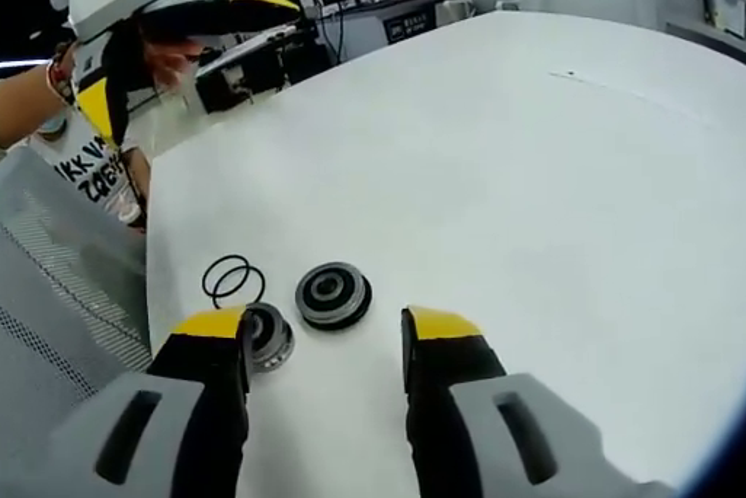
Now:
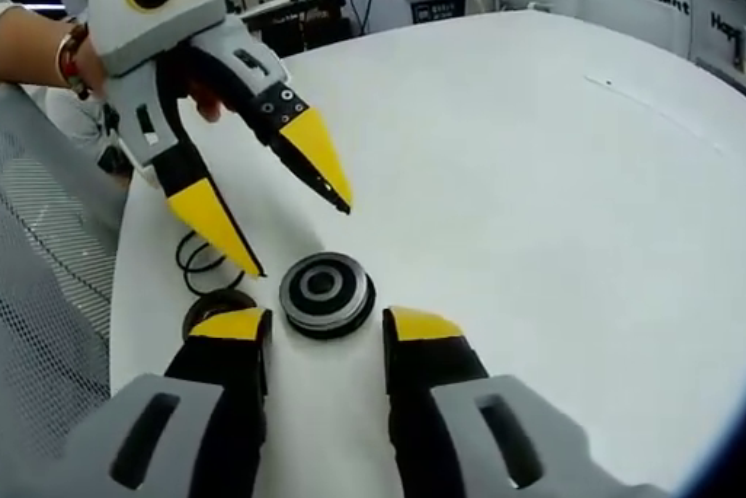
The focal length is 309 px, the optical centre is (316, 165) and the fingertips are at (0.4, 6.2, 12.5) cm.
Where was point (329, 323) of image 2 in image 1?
[334, 316]
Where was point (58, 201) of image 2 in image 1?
[84, 253]
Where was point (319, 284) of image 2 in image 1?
[325, 287]
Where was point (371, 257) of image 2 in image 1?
[370, 264]
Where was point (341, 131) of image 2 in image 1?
[329, 158]
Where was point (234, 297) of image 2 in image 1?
[257, 307]
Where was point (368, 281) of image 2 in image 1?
[364, 281]
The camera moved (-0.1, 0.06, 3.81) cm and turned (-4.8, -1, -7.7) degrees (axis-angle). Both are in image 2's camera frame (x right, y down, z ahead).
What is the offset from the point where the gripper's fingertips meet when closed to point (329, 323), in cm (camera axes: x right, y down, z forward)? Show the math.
Match in image 1: (334, 316)
Lens distortion: large, but it mostly cancels out here
With the camera's turn undone = (334, 316) rotated by (4.8, 1, 7.7) degrees = (321, 287)
Parallax in y = 287 - 323 = -36 px
Pixels from centre = 287 - 165 = 122 px
Depth = (focal length · move down - pixels from centre · move ahead) / parallax = (309 · 0.06 - 122 · 3.81) / (-36) = (18.54 - 464.82) / (-36) = -446.28 / (-36) = 12.4 cm
Right of the camera ≈ 0.5 cm
Down from the camera ≈ 7.0 cm
From the fingertips = (right, down, depth) - fingertips = (0.5, 7.0, 12.4) - (0.4, 6.2, 12.5) = (0.1, 0.8, -0.1) cm
Would the fingertips close on that exact spot? yes
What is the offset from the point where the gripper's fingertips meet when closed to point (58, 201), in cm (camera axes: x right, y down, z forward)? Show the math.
Match in image 1: (84, 253)
Lens distortion: too large to triangulate
Estimated depth ≈ 20.4 cm
Right of the camera ≈ -23.2 cm
Down from the camera ≈ 3.3 cm
From the fingertips = (right, down, depth) - fingertips = (-23.2, 3.3, 20.4) - (0.4, 6.2, 12.5) = (-23.6, -2.9, 7.9) cm
Would the fingertips close on that exact spot? no
